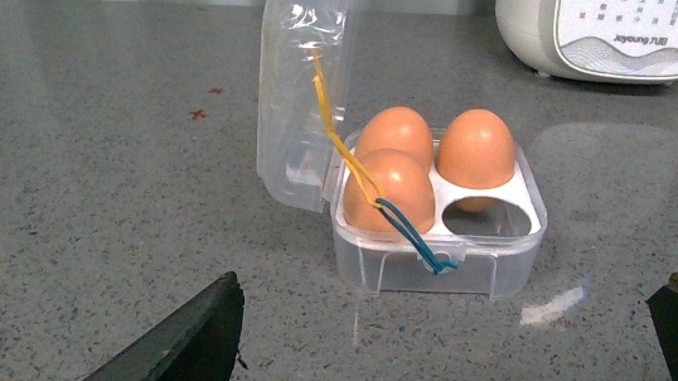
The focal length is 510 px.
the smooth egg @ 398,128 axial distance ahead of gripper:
157 mm.
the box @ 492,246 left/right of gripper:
Right.
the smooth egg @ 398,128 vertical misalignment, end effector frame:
32 mm down.
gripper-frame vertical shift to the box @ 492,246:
61 mm down.
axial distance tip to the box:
96 mm.
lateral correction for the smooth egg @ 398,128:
Left.
